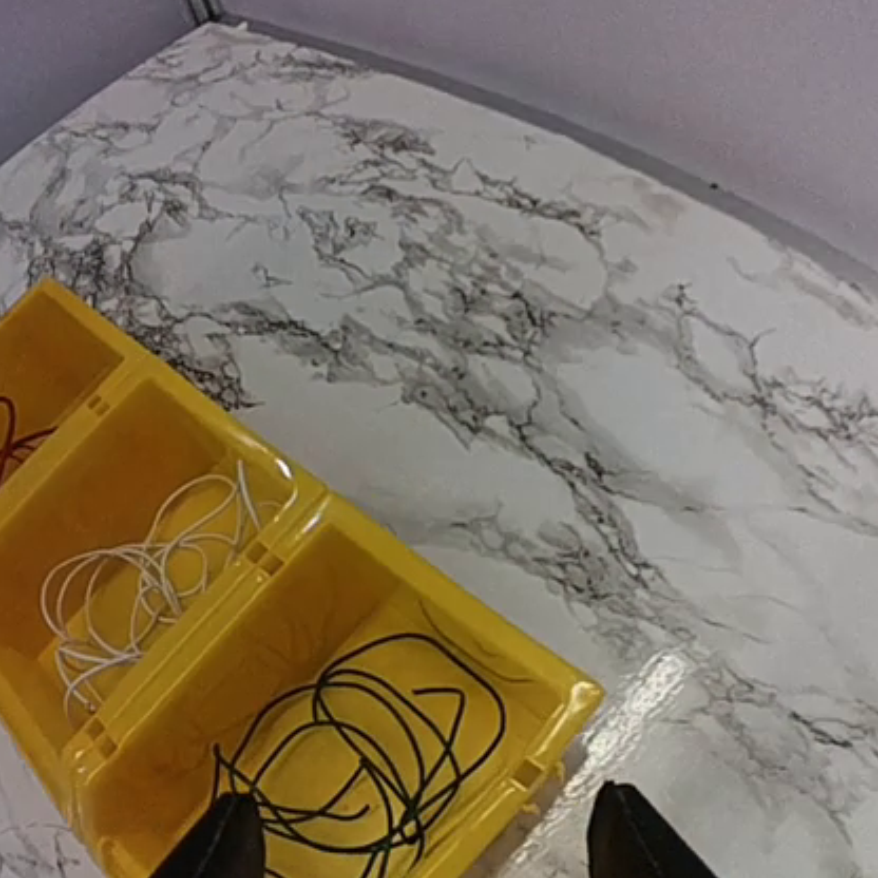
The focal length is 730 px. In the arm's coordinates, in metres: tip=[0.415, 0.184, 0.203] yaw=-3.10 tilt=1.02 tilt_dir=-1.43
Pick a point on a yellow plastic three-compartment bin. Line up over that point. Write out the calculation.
Yellow plastic three-compartment bin: pixel (319, 585)
Where the gripper would land: (492, 847)
Error right in the image ≈ -0.062 m
Error up in the image ≈ 0.097 m
Image right, in the arm's axes = (cos(yaw), sin(yaw)) = (cos(-3.10), sin(-3.10)) = (-0.999, -0.042)
Image up, in the arm's axes = (-sin(yaw), cos(yaw)) = (0.042, -0.999)
Move = error right · image right + error up · image up = -0.062 · (-0.999, -0.042) + 0.097 · (0.042, -0.999) = (0.066, -0.094) m
Goal = tip + move = (0.415, 0.184) + (0.066, -0.094) = (0.481, 0.090) m
Distance to move = √(0.066² + (-0.094)²) = 0.115 m
Lined up already (within 0.02 m)? 0.115 ≥ 0.02, so no
